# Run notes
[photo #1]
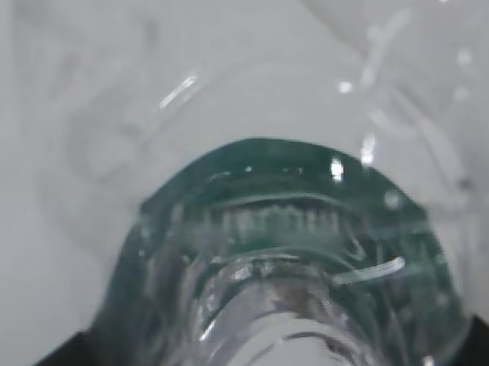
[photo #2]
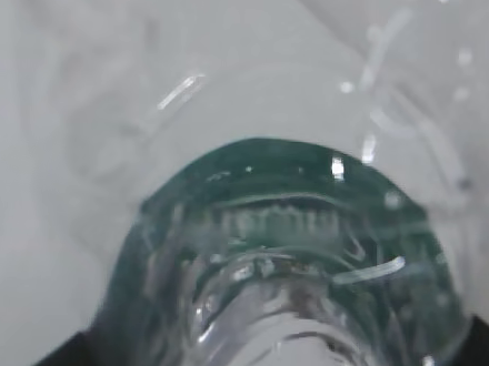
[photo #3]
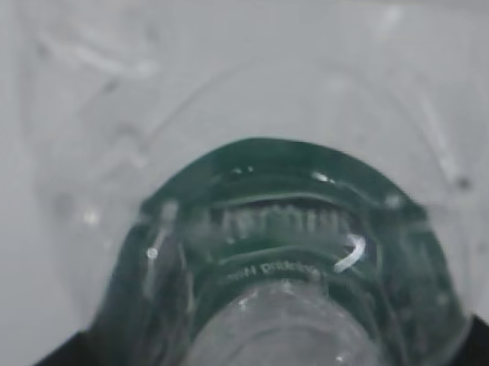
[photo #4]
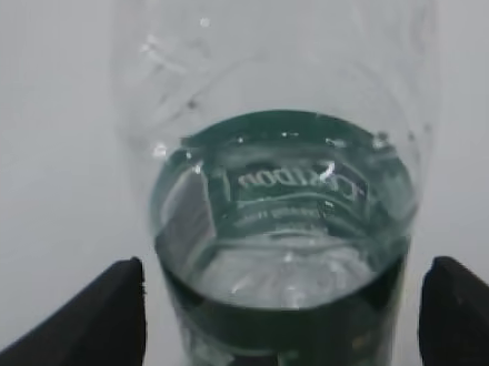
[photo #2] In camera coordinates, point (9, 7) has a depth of 0.341m.
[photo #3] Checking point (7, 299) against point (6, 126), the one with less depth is point (7, 299).
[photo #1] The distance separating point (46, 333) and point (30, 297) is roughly 0.020m.
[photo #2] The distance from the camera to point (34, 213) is 0.302m.
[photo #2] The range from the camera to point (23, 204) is 0.301m.
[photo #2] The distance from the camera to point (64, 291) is 0.292m.
